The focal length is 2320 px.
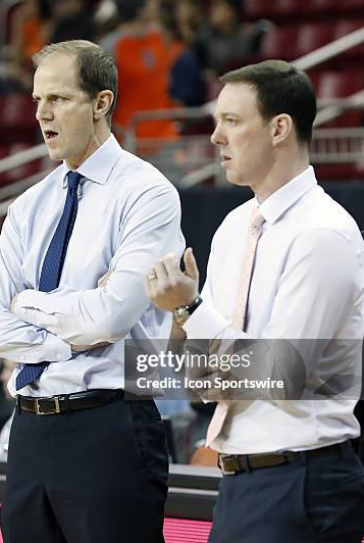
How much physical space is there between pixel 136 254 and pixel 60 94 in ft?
1.41

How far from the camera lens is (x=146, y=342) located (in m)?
5.17

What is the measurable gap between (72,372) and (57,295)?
0.62 feet

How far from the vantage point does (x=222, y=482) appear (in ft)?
14.3

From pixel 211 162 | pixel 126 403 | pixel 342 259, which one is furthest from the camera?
pixel 211 162

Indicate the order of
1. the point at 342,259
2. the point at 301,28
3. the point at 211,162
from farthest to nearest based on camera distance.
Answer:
1. the point at 301,28
2. the point at 211,162
3. the point at 342,259

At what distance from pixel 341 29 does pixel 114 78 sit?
12.9 meters

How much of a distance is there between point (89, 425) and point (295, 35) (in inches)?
528

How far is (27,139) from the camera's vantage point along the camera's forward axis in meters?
19.0

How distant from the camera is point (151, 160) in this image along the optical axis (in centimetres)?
1455

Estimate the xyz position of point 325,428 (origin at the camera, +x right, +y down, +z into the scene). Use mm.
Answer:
(263, 286, 4236)

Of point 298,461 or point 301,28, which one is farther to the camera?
point 301,28

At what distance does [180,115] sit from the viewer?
47.5 ft

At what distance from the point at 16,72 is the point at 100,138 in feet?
46.6

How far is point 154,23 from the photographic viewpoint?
16.3 metres

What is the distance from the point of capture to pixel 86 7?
20.4 m

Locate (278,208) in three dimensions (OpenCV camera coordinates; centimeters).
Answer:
(18, -12, 441)

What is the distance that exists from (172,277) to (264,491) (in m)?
0.42

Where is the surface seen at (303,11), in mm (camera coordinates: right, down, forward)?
(1033, -2209, 19718)

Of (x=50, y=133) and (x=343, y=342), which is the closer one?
(x=343, y=342)

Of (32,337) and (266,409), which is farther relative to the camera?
(32,337)

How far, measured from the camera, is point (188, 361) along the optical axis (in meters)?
4.34

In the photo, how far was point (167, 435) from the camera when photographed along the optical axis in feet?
24.9
